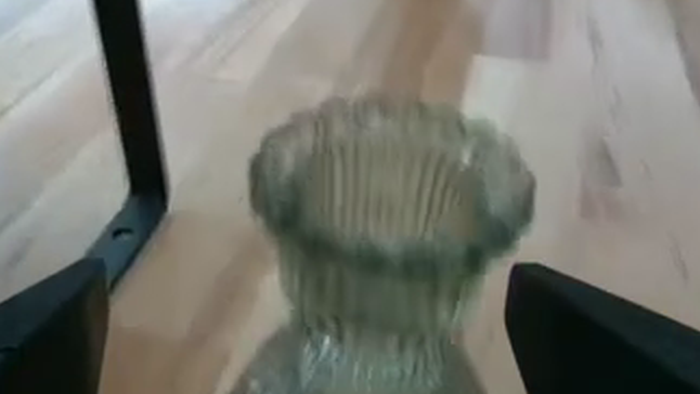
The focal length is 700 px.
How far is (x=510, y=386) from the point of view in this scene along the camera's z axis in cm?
20.3

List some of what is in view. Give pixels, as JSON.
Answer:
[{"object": "holder", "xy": [384, 332]}]

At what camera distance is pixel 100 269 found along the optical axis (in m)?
0.099

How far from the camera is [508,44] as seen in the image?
1.250 ft

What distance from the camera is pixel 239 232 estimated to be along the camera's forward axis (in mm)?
248

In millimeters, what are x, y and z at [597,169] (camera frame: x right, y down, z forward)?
(97, -11, 296)

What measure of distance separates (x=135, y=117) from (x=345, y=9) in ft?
0.698

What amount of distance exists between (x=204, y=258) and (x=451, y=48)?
19.8cm

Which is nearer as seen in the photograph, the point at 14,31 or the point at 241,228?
the point at 241,228

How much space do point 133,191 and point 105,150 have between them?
59mm

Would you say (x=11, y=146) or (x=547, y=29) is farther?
(x=547, y=29)

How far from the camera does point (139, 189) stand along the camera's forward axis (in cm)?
23.7

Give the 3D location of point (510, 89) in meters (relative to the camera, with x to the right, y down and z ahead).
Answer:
(0.074, -0.051, 0.344)

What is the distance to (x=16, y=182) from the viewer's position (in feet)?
0.862

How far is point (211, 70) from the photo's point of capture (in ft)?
1.114

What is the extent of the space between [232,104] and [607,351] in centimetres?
25.0

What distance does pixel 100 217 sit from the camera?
0.250m
